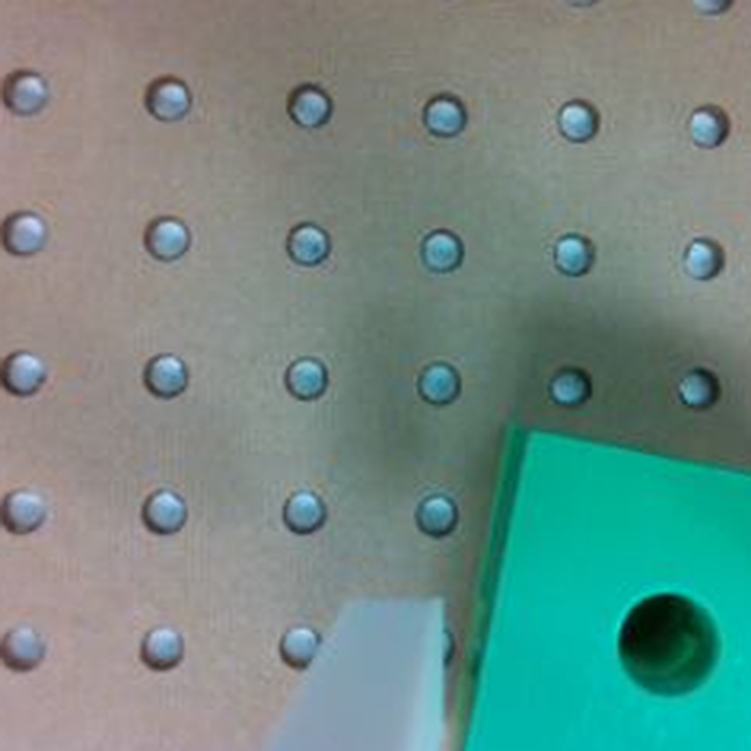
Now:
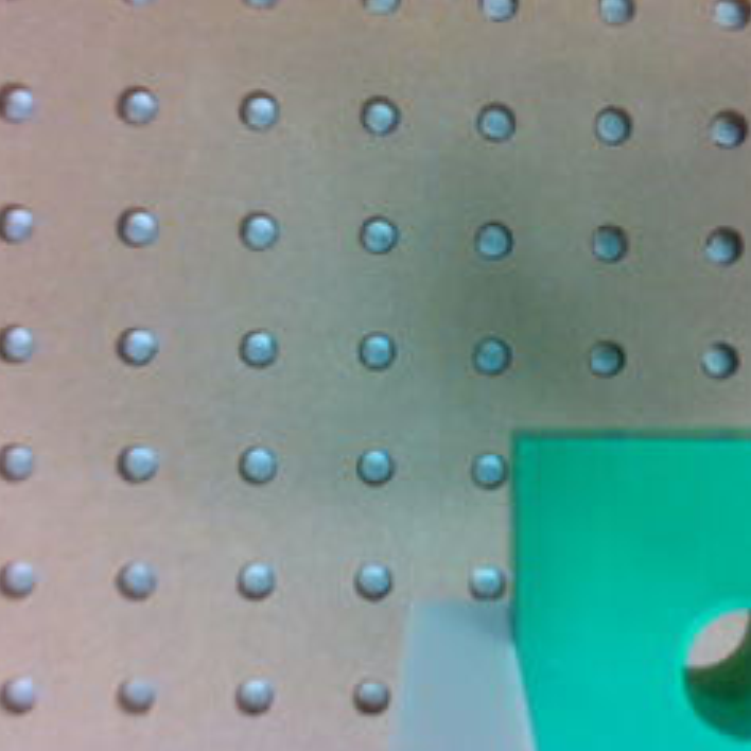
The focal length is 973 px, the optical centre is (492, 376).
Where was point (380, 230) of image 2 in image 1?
[310, 238]
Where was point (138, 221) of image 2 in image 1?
[25, 226]
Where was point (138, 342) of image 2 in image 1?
[24, 368]
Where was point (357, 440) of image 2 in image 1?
[284, 482]
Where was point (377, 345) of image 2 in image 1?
[306, 371]
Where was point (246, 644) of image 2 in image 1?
[152, 720]
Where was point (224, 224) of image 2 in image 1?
[126, 230]
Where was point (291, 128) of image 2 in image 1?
[205, 120]
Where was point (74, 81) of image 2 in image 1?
out of view
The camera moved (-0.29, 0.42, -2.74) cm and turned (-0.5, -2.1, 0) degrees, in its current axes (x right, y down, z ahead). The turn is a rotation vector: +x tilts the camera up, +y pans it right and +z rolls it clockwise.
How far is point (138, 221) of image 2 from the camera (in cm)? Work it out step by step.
Match in image 1: (25, 226)
Lens distortion: small
With the camera's turn undone = (25, 226) rotated by (0.5, 2.1, 0) degrees = (68, 220)
Shift in x = 68 - 138 = -70 px
Pixels from centre = 68 - 492 = -424 px
Depth = (focal length * move right - pixels from centre * move ahead) / shift = (973 * (-0.29) - (-424) * (-2.74)) / (-70) = (-282.17 - 1161.76) / (-70) = -1443.93 / (-70) = 20.6 cm
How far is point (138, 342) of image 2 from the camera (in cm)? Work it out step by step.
Match in image 1: (24, 368)
Lens distortion: small
With the camera's turn undone = (24, 368) rotated by (0.5, 2.1, 0) degrees = (67, 360)
Shift in x = 67 - 138 = -71 px
Pixels from centre = 67 - 492 = -425 px
Depth = (focal length * move right - pixels from centre * move ahead) / shift = (973 * (-0.29) - (-425) * (-2.74)) / (-71) = (-282.17 - 1164.5) / (-71) = -1446.67 / (-71) = 20.4 cm
